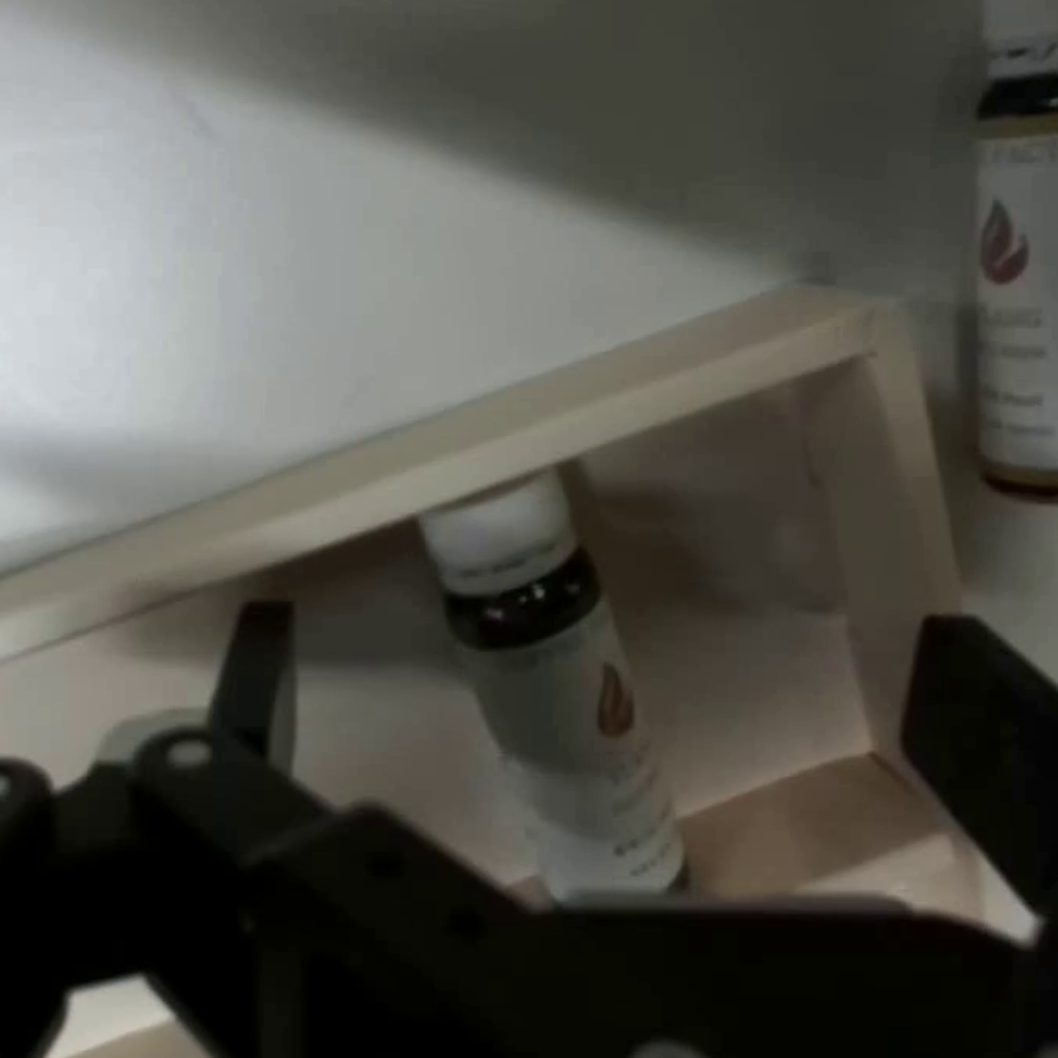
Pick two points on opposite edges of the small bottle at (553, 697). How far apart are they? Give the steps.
Actual size ~ 2.3 cm
Opposite edges: (485, 721), (628, 673)
Size in the image = sqrt((628 - 485)**2 + (721 - 673)**2) = 151 px
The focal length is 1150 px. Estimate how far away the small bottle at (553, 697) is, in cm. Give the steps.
Depth = focal length * actual size / size in the image = 1150 * 2.3 / 151 = 17.5 cm
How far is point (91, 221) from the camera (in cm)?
16.3
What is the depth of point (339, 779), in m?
0.195
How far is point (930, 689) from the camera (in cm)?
15.5
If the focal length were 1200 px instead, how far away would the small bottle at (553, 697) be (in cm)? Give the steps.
Depth = focal length * actual size / size in the image = 1200 * 2.3 / 151 = 18.3 cm
